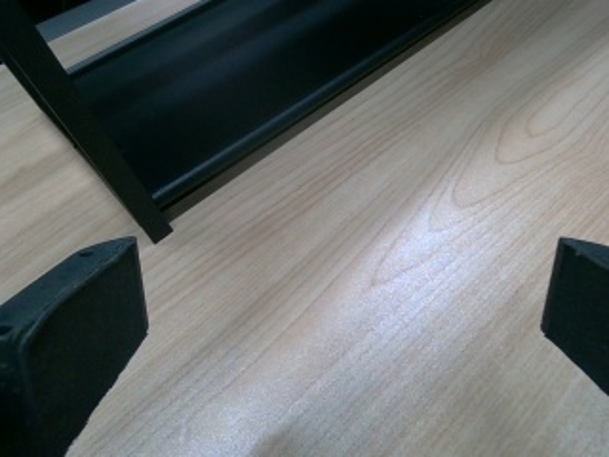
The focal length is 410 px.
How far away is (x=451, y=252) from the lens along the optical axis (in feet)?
0.420

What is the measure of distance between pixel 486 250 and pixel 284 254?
6.4cm

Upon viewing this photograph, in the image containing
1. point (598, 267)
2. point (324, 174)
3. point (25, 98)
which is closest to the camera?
point (598, 267)

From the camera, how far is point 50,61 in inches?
4.16

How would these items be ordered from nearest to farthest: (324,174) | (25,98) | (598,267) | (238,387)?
(598,267)
(238,387)
(324,174)
(25,98)

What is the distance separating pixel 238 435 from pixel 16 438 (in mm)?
57

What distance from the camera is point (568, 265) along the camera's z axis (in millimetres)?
79

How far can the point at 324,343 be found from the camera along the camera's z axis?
0.116 metres

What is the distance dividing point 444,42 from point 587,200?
0.427 ft

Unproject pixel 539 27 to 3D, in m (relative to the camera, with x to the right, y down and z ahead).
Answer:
(0.120, -0.103, 0.211)

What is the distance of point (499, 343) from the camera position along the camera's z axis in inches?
4.16

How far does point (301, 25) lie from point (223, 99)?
0.286 ft

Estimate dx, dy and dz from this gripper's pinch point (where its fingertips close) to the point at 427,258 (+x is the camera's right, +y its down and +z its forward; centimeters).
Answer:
(2.9, 0.1, 1.5)

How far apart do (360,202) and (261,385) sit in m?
0.073

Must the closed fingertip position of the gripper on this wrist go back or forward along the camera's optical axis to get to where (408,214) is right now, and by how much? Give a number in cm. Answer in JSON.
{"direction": "forward", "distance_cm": 2.9}

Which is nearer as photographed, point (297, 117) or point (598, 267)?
point (598, 267)

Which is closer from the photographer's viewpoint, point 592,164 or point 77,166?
point 592,164

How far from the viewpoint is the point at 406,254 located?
0.431ft

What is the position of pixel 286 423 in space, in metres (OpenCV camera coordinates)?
(-0.005, 0.049, 0.103)

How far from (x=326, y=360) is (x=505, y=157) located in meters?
0.100

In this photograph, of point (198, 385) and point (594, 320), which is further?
point (198, 385)

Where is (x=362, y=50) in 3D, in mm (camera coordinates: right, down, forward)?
(31, -94, 218)

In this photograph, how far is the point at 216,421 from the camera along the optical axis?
0.107 metres

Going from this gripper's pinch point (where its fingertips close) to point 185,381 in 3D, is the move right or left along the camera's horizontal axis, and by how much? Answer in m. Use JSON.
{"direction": "left", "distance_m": 0.043}

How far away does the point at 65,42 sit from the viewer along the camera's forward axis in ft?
1.291

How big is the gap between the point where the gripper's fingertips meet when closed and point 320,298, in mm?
19

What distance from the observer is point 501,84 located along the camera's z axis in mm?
184
